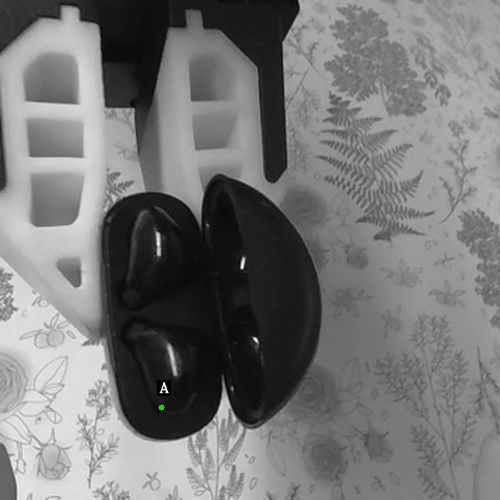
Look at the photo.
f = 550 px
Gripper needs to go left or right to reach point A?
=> Left
